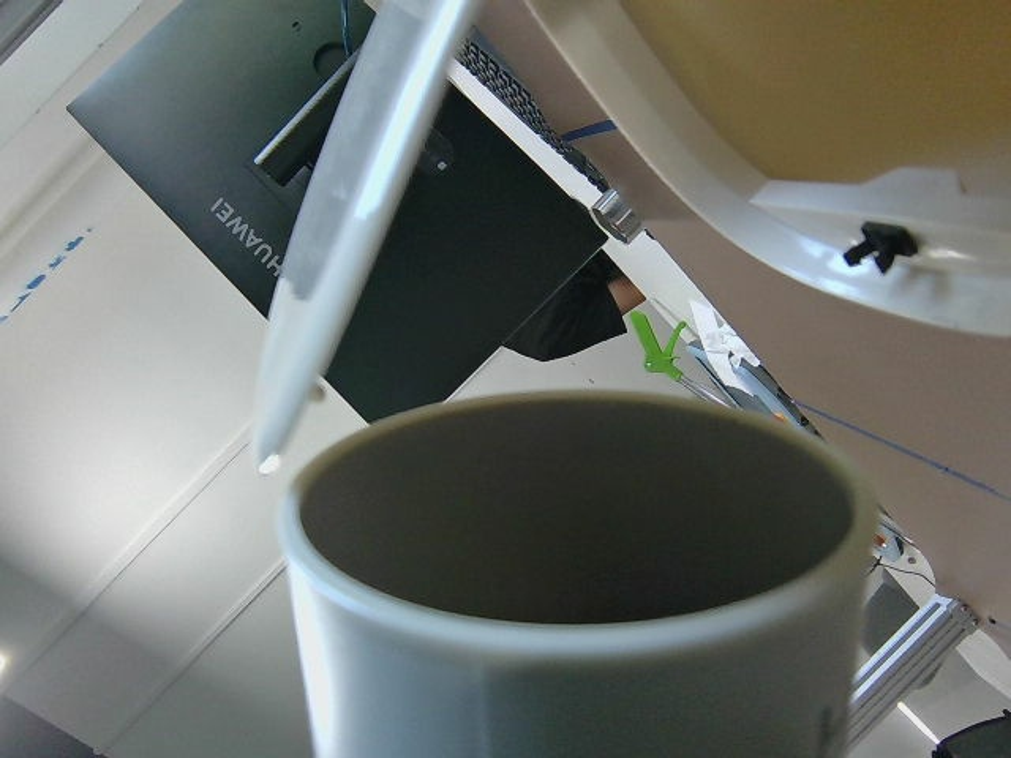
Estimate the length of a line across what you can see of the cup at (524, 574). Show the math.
Actual span ~ 7.6 cm
Opposite edges: (289, 574), (861, 574)
Span in pixels = 861 - 289 = 572 px
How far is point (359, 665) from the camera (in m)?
0.087
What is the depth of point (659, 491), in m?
0.145
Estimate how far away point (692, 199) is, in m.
0.196
